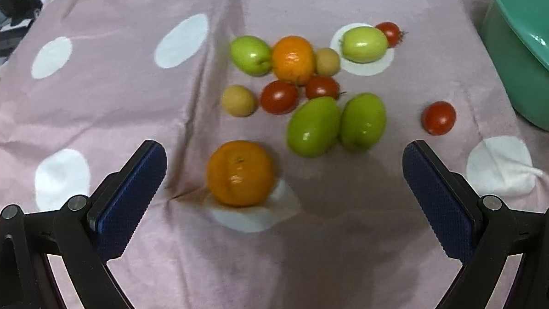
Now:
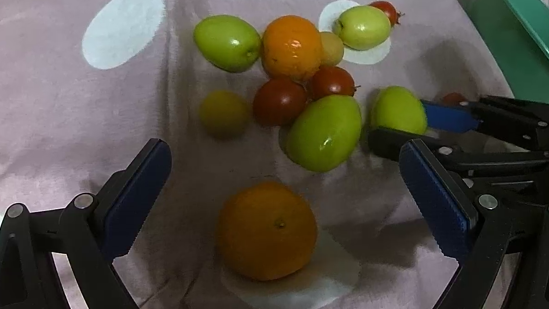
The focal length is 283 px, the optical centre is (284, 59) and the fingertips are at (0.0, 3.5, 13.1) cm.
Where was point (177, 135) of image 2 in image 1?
[203, 109]
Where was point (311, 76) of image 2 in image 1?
[305, 80]
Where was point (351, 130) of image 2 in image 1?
[327, 125]
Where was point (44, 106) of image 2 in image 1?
[122, 90]
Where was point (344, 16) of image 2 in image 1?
[344, 35]
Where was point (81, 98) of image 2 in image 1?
[148, 85]
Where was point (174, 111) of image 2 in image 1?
[204, 95]
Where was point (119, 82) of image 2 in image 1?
[173, 76]
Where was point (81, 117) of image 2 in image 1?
[146, 96]
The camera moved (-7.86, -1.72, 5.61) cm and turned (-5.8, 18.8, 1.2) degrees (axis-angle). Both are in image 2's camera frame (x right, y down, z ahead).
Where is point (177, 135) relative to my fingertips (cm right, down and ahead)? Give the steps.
Match in image 1: (203, 109)
Lens distortion: small
Corrected for the turn = (203, 109) rotated by (5.8, -18.8, -1.2) degrees = (91, 89)
Parallax in x = 91 - 177 = -86 px
Pixels from centre = 91 - 284 = -193 px
Depth = (focal length * move right - pixels from centre * move ahead) / parallax = (283 * (-7.86) - (-193) * 5.61) / (-86) = (-2224.38 - (-1082.73)) / (-86) = -1141.65 / (-86) = 13.3 cm
Right of the camera ~ -5.5 cm
Down from the camera ~ 3.9 cm
From the fingertips = (right, down, depth) - fingertips = (-5.5, 3.9, 13.3) - (0.0, 3.5, 13.1) = (-5.5, 0.4, 0.2) cm
Would the fingertips close on that exact spot? no
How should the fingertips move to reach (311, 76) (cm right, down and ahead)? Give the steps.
Match in image 1: (305, 80)
Lens distortion: small
Corrected for the turn = (305, 80) rotated by (5.8, -18.8, -1.2) degrees = (211, 52)
Parallax in x = 211 - 311 = -100 px
Pixels from centre = 211 - 284 = -73 px
Depth = (focal length * move right - pixels from centre * move ahead) / parallax = (283 * (-7.86) - (-73) * 5.61) / (-100) = (-2224.38 - (-409.53)) / (-100) = -1814.85 / (-100) = 18.1 cm
Right of the camera = (x - centre x) * depth / focal length = (311 - 284) * 18.1 / 283 = 1.7 cm
Down from the camera = (y - centre y) * depth / focal length = (76 - 59) * 18.1 / 283 = 1.1 cm
From the fingertips = (right, down, depth) - fingertips = (1.7, 1.1, 18.1) - (0.0, 3.5, 13.1) = (1.7, -2.4, 5.0) cm
Would the fingertips close on that exact spot? no
